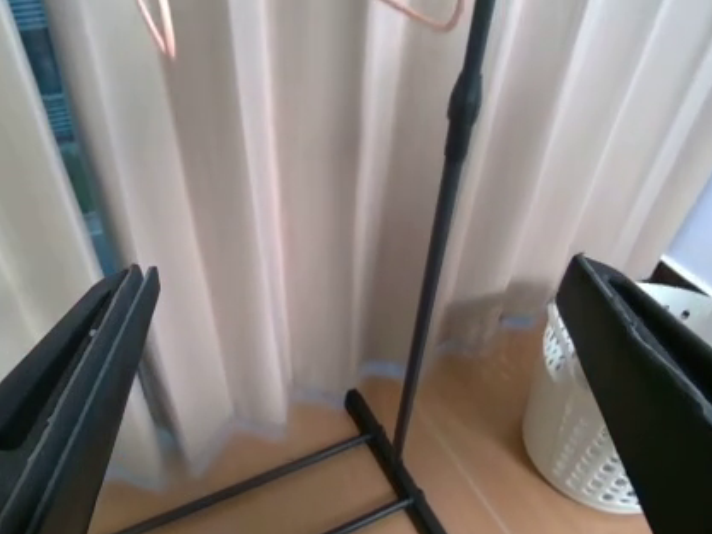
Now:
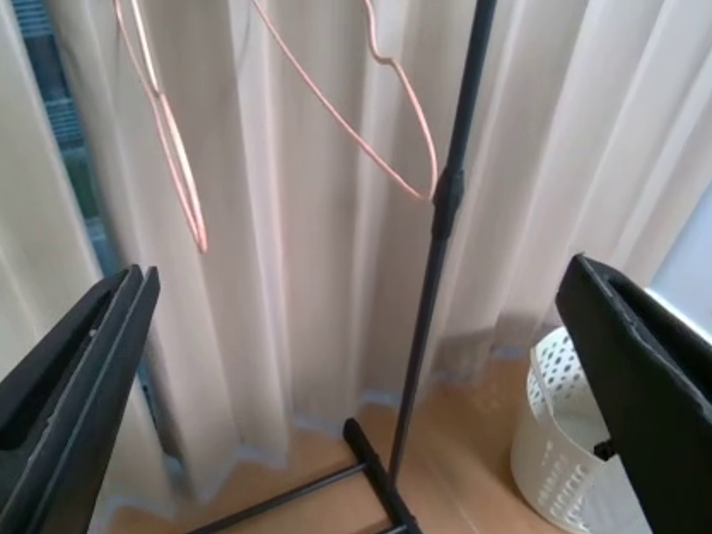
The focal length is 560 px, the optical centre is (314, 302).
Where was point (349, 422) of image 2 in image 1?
[351, 393]
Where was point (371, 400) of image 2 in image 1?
[374, 371]
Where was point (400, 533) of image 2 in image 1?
[406, 506]
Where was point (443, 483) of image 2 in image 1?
[451, 456]
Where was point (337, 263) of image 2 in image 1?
[338, 209]
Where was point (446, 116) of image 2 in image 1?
[457, 43]
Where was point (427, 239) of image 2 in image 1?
[435, 188]
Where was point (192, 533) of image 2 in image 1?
[184, 507]
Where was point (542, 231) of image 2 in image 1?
[556, 185]
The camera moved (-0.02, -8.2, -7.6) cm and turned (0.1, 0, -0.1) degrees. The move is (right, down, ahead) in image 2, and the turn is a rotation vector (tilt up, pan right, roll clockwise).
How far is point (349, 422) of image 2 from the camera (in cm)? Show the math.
In image 1: (351, 393)
Lens distortion: small
Corrected for the turn = (351, 393) rotated by (-0.1, 0, 0.1) degrees = (351, 394)
Parallax in y = 394 - 422 = -28 px
Pixels from centre = 394 - 302 = 92 px
Depth = (focal length × move down - pixels from centre × move ahead) / parallax = (560 × (-8.2) - 92 × (-7.6)) / (-28) = (-4592 - (-699.2)) / (-28) = -3892.8 / (-28) = 139.0 cm
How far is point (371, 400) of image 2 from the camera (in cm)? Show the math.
In image 1: (374, 371)
Lens distortion: small
Corrected for the turn = (374, 371) rotated by (-0.1, 0, 0.1) degrees = (374, 372)
Parallax in y = 372 - 400 = -28 px
Pixels from centre = 372 - 302 = 70 px
Depth = (focal length × move down - pixels from centre × move ahead) / parallax = (560 × (-8.2) - 70 × (-7.6)) / (-28) = (-4592 - (-532)) / (-28) = -4060 / (-28) = 145.0 cm
